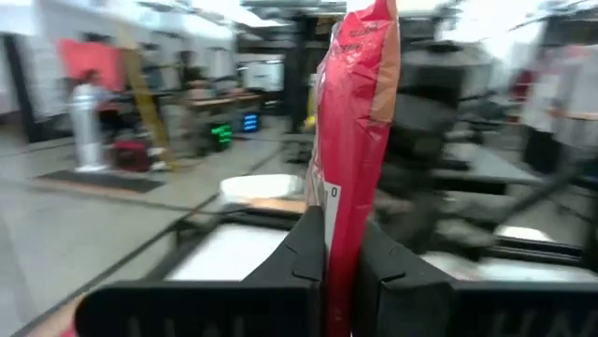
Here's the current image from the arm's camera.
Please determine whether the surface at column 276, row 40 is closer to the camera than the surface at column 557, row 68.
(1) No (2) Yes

(1) No

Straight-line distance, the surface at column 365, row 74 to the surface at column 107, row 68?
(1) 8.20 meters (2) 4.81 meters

(2) 4.81 meters

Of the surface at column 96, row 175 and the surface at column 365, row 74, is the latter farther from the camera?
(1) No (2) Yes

(1) No

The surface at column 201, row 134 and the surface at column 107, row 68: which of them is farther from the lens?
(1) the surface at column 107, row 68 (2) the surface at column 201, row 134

(2) the surface at column 201, row 134

